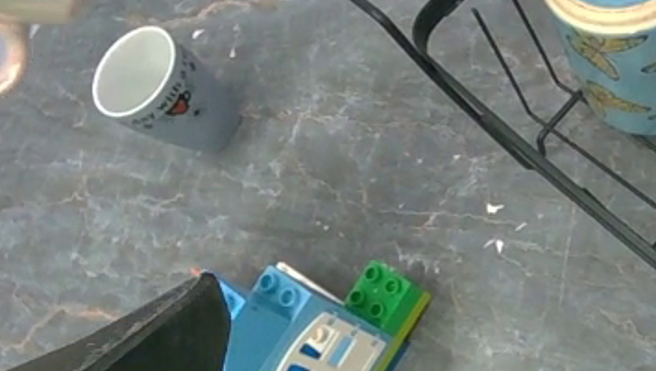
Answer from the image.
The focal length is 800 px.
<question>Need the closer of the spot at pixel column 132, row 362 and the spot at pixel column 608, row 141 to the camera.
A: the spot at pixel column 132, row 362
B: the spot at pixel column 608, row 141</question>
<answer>A</answer>
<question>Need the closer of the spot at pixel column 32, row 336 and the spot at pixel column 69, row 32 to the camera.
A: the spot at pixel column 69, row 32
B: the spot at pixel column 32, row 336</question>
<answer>B</answer>
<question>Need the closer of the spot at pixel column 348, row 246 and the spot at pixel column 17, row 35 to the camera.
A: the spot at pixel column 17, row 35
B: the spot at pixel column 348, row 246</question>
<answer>A</answer>
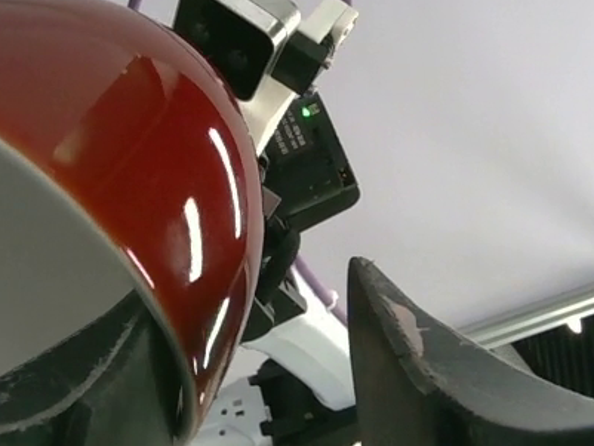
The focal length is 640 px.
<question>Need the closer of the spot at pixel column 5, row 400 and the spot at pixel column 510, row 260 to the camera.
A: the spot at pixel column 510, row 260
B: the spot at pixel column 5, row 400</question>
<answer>B</answer>
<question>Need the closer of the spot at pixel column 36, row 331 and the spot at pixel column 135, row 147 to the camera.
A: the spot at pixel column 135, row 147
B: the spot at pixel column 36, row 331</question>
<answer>A</answer>
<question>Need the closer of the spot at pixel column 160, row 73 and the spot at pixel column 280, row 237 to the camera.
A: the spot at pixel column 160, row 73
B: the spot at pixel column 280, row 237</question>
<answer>A</answer>
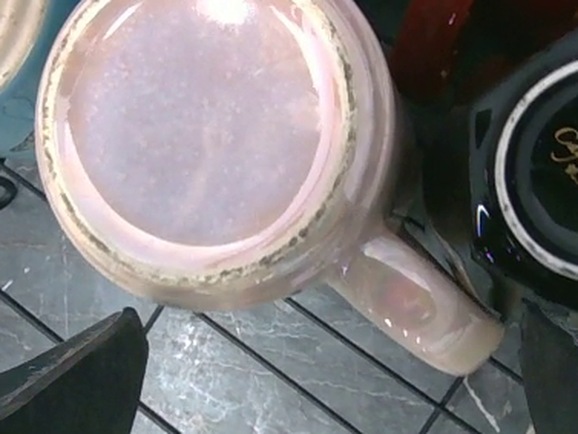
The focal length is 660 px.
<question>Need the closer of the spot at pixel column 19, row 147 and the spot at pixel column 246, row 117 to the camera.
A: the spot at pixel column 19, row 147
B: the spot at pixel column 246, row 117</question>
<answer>B</answer>
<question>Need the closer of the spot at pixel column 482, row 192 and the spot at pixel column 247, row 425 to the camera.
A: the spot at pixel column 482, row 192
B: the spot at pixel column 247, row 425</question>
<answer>A</answer>
